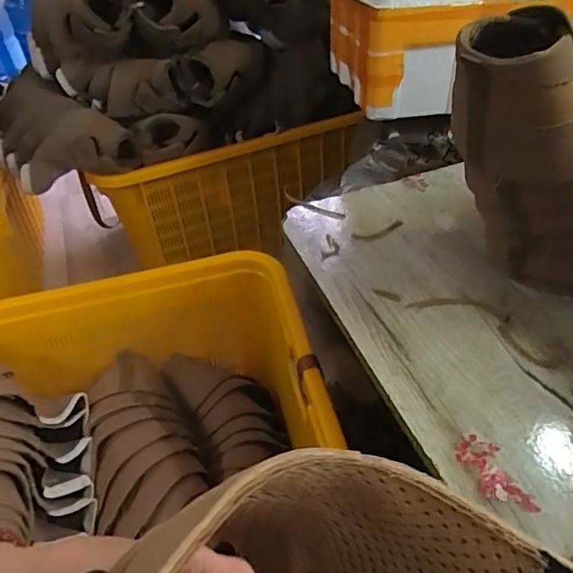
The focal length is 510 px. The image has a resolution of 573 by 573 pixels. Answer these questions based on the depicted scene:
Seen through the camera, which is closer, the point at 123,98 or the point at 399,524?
the point at 399,524

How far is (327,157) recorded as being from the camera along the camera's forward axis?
1330 mm

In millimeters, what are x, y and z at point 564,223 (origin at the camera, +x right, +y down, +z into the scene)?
(257, -58, 455)

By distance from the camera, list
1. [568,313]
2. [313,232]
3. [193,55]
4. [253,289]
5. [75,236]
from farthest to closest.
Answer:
[75,236] → [193,55] → [253,289] → [313,232] → [568,313]

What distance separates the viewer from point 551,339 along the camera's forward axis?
0.494 metres

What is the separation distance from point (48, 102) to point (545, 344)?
1.068 m

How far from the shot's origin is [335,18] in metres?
0.868

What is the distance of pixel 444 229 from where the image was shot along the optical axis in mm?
633

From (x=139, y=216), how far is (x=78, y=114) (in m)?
0.254

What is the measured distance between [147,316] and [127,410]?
6.40 inches

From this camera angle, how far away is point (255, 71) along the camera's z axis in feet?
3.482

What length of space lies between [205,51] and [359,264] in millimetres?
672

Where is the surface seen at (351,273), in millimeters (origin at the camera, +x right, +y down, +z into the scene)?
(75, -15, 580)

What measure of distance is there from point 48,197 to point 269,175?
1105 mm

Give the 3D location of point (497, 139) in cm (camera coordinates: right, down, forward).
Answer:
(18.0, -12.5, 42.1)

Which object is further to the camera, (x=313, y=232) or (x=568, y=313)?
(x=313, y=232)

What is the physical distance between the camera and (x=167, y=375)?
898mm

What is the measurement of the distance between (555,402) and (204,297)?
0.581 metres

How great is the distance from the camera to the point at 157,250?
4.253ft

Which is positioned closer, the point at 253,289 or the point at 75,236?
the point at 253,289

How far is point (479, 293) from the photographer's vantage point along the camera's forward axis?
545 mm

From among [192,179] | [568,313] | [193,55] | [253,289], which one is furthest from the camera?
[192,179]

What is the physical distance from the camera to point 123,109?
3.632 ft
